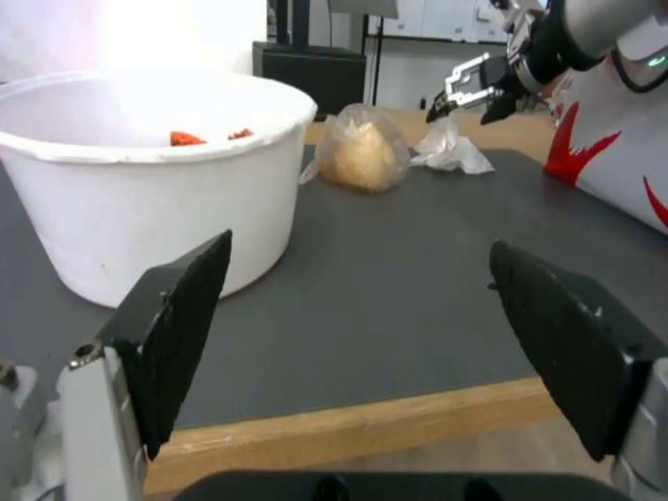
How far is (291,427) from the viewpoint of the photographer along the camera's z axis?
177mm

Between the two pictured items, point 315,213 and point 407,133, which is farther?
point 407,133

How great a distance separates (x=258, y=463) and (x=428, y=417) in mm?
95

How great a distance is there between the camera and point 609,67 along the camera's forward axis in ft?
1.28

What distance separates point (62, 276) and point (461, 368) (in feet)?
0.87

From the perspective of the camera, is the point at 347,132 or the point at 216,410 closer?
the point at 216,410

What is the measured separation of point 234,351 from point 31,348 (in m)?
0.12

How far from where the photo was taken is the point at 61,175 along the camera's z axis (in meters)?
0.17

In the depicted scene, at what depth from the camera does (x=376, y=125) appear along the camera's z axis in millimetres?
406

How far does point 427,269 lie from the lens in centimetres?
29.5

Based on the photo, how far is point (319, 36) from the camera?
2.95 m

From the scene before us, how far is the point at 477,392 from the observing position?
0.664ft

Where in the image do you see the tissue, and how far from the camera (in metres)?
(451,147), 0.475 metres

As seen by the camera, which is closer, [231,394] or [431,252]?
[231,394]

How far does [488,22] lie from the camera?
3.13 metres

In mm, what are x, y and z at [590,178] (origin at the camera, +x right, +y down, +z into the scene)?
(340, -73, 442)

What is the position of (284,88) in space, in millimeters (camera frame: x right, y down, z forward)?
(-47, -120, 329)

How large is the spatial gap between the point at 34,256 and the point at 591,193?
611mm
